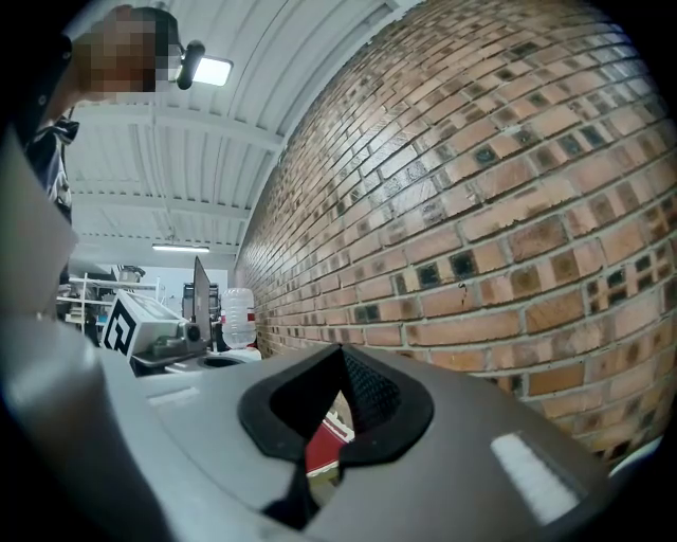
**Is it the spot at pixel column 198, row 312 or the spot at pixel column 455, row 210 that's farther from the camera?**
the spot at pixel column 198, row 312

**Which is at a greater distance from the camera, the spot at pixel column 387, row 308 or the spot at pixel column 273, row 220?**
the spot at pixel column 273, row 220

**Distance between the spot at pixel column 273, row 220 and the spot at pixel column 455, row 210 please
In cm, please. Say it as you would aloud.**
one hundred nineteen centimetres

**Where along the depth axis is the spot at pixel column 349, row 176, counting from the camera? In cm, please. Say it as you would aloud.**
fifty centimetres

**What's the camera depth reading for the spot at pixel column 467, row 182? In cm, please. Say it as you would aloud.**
twenty-four centimetres

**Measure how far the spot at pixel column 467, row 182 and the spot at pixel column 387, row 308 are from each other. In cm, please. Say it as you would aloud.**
thirty-three centimetres

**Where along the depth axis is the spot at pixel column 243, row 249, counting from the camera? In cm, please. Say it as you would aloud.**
two hundred forty-six centimetres

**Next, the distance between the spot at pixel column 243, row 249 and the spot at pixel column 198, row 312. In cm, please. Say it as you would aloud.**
one hundred forty-eight centimetres

